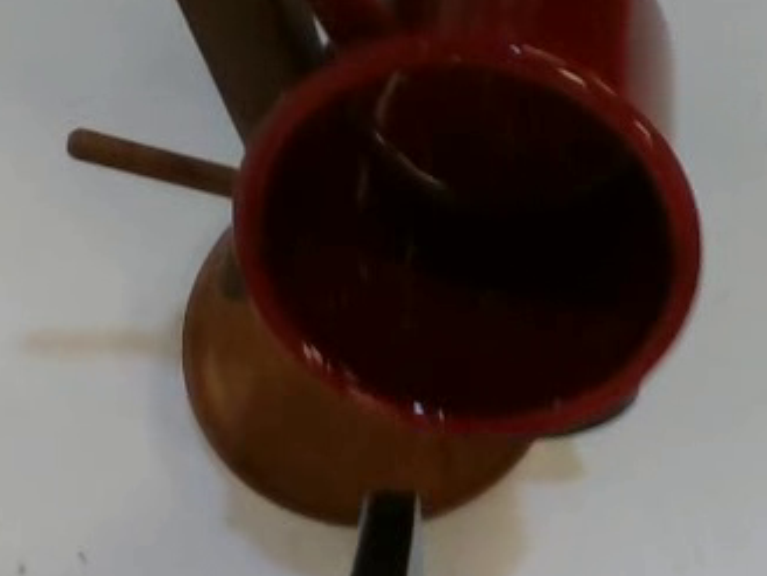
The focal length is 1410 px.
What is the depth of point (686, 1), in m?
0.60
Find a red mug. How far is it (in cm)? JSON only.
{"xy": [466, 214], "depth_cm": 38.1}
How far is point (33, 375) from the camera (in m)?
0.56
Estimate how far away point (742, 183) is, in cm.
56.5
